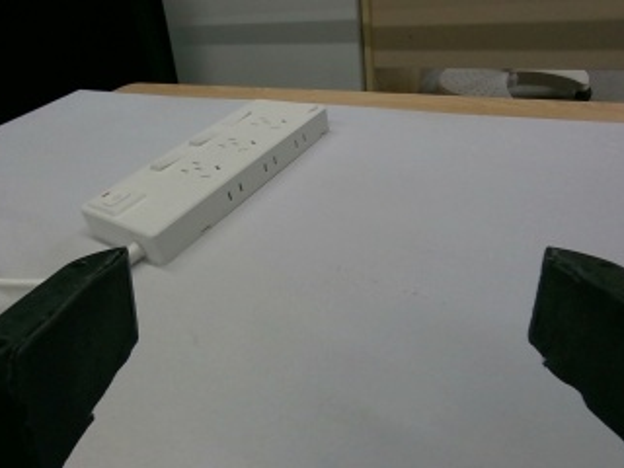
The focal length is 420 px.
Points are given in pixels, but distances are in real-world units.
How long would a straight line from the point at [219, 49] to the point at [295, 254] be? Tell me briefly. Straight line: 67 in.
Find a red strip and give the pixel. I can't answer that: there isn't a red strip in the photo.
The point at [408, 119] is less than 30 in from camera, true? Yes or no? Yes
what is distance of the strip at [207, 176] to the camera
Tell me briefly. 12 in.
